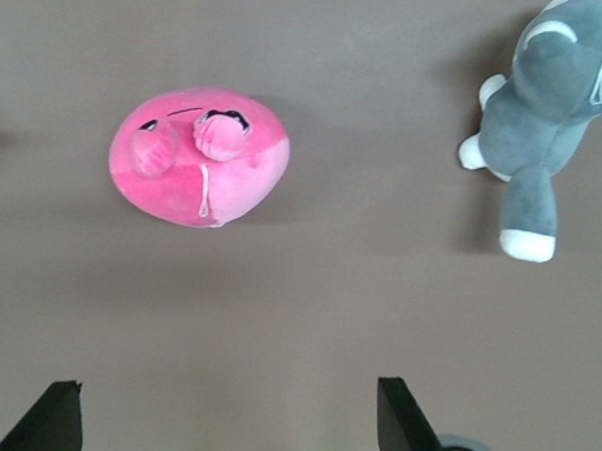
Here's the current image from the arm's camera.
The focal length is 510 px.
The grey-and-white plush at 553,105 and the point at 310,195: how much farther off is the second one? 132mm.
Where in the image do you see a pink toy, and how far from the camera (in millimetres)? 198,159, 463mm
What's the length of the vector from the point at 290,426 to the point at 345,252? 255mm.
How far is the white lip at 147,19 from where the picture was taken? Not in the image.
